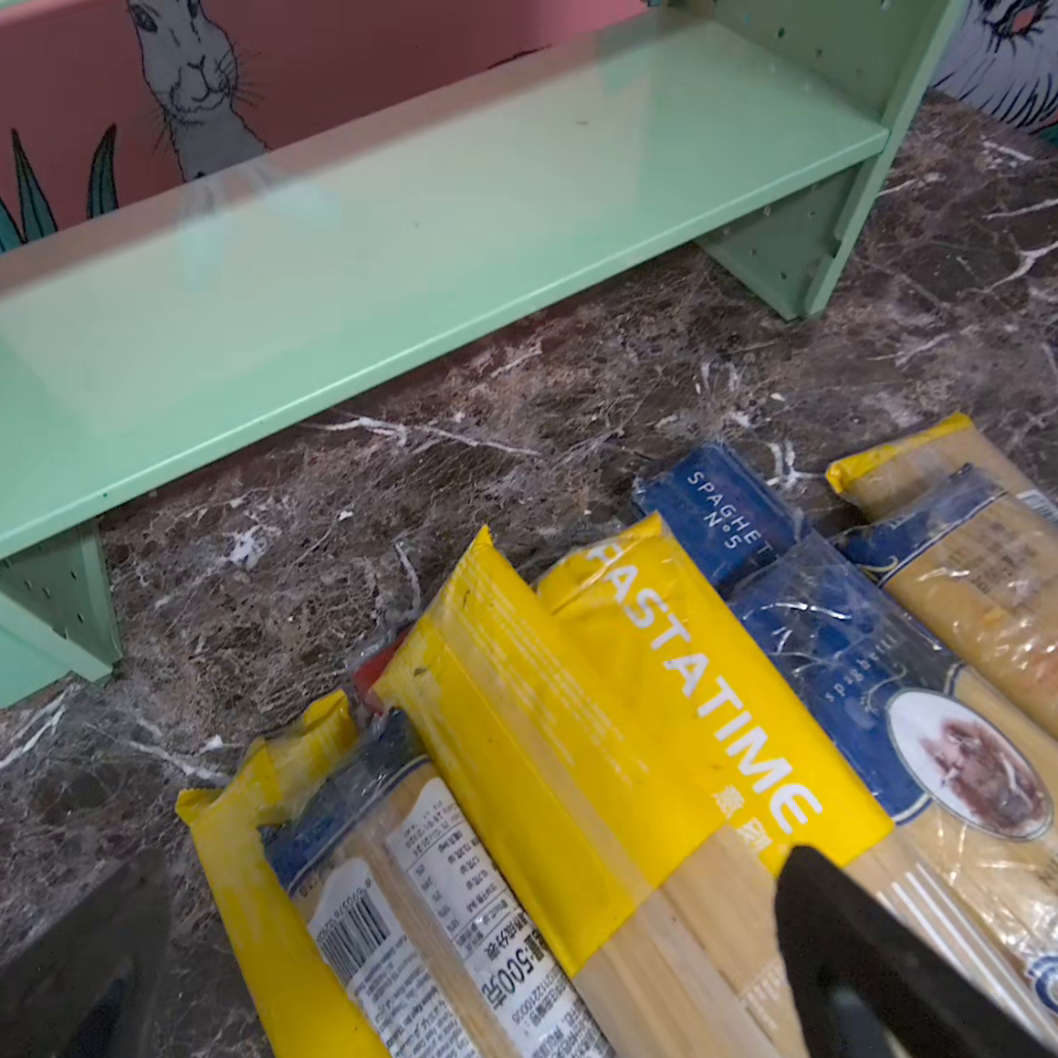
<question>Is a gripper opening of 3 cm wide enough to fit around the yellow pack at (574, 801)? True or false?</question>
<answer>False.</answer>
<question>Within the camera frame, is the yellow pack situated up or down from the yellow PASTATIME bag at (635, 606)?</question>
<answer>down</answer>
